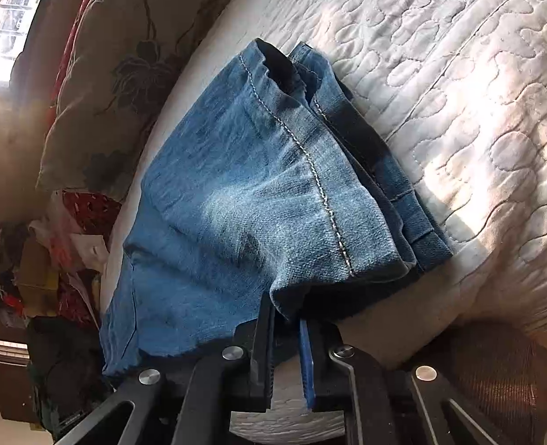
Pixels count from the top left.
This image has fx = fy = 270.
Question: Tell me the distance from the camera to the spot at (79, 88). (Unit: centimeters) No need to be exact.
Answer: Approximately 38cm.

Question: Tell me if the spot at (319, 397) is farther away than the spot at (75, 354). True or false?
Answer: False.

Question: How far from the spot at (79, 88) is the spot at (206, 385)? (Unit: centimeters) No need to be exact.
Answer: Approximately 57cm.

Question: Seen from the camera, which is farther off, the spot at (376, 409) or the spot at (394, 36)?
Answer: The spot at (394, 36).

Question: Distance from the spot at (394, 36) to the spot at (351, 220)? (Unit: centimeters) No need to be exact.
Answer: Approximately 13cm.

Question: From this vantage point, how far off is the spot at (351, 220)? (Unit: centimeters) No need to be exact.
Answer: Approximately 9cm.

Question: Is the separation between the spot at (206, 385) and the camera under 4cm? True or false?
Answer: False.

